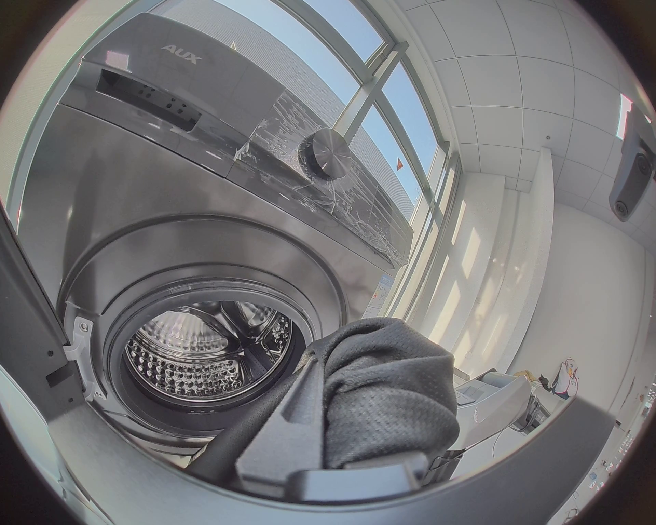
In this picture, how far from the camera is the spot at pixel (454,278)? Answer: approximately 204.6 cm
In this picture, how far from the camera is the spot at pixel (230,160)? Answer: approximately 13.0 cm
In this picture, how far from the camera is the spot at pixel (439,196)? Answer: approximately 204.5 cm
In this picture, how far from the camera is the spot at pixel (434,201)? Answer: approximately 205.8 cm
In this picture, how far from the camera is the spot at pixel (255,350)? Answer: approximately 50.9 cm
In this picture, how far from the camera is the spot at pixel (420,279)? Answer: approximately 206.5 cm
